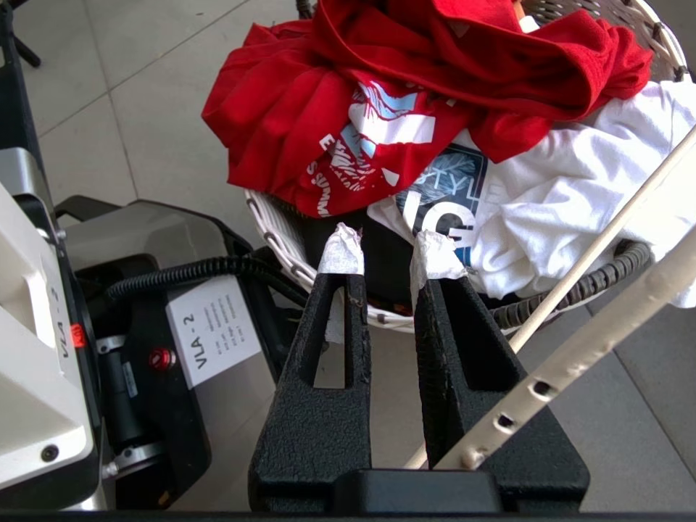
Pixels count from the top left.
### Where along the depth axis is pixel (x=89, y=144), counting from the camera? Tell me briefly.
About 102.3 cm.

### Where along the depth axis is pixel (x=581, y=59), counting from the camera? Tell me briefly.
About 28.1 cm.

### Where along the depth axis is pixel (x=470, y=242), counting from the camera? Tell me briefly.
About 35.9 cm.

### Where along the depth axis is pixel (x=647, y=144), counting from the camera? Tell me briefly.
About 31.3 cm.

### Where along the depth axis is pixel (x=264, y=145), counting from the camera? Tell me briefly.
About 40.4 cm.

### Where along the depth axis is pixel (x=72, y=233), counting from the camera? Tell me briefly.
About 64.4 cm.

